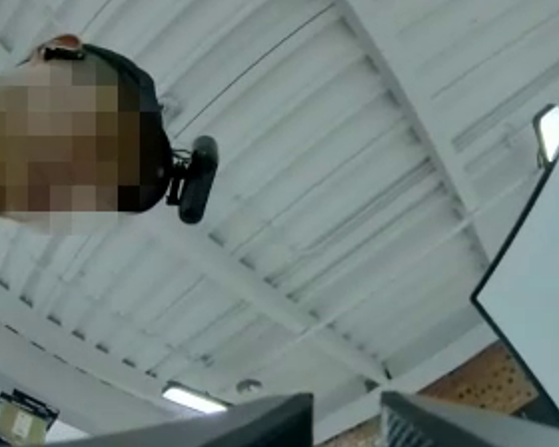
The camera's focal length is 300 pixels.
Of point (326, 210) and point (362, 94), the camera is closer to point (362, 94).
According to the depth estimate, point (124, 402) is 274 centimeters from the camera.
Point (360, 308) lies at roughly 242 centimeters from the camera.
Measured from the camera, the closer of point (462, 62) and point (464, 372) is point (462, 62).
